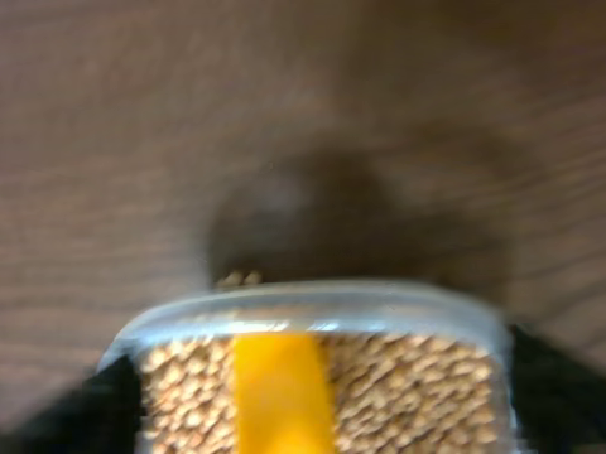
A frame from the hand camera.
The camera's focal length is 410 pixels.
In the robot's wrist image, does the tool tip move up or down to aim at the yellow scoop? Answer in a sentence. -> Head down to aim at the yellow scoop.
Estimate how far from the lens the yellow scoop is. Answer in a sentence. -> The depth is 5.4 inches.
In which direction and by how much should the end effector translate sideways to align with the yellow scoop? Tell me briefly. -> From here, 0.4 inches left.
